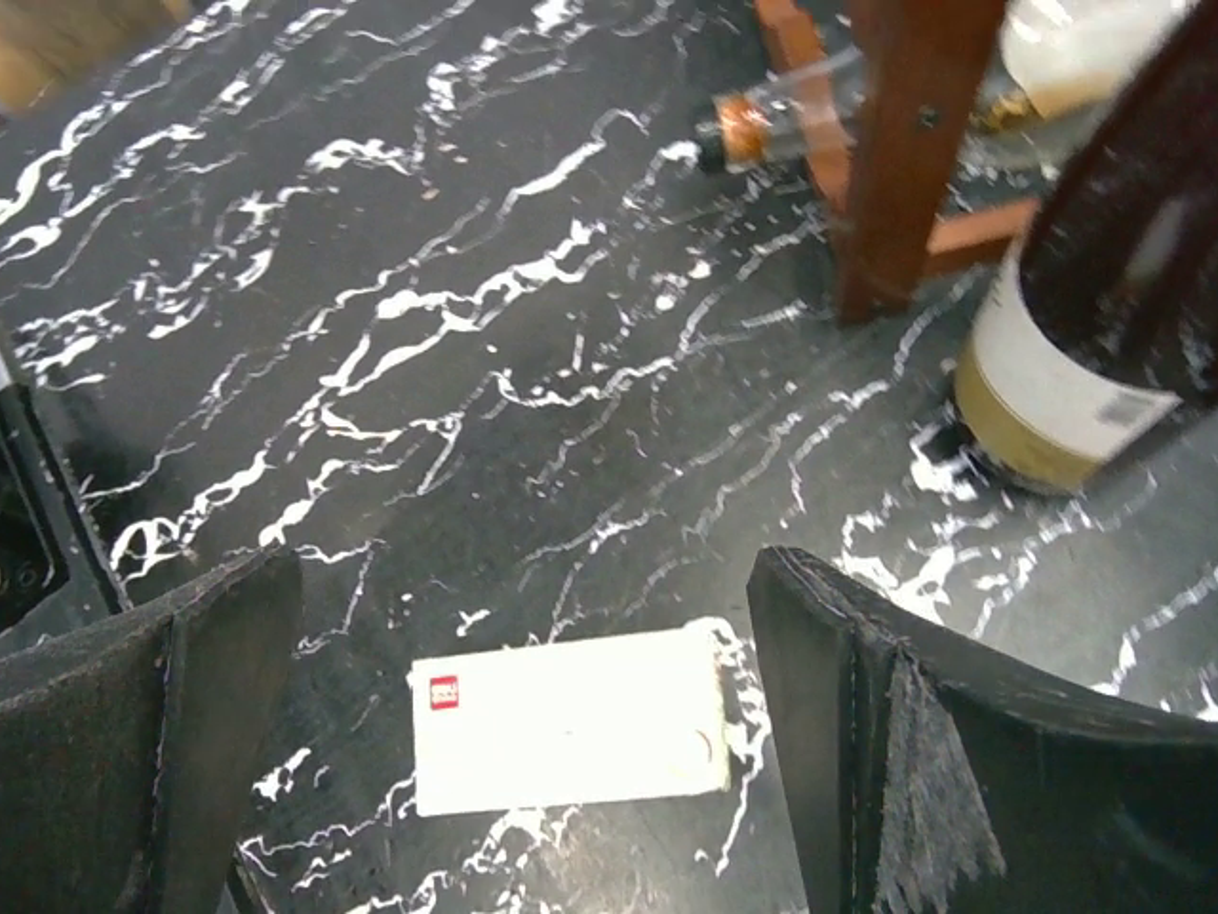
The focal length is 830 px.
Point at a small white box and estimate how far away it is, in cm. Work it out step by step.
Pixel: (583, 722)
Opposite edges: (416, 735), (721, 708)
Apparent size = sqrt((721 - 416)^2 + (735 - 708)^2) = 306 px
Real size ≈ 11.0 cm
Distance from the camera = focal length * real size / apparent size = 830 * 11.0 / 306 = 29.8 cm
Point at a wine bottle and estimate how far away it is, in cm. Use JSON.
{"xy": [1194, 256], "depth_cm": 18.3}
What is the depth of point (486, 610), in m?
0.346
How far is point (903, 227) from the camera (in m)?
0.285
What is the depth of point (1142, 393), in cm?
21.9
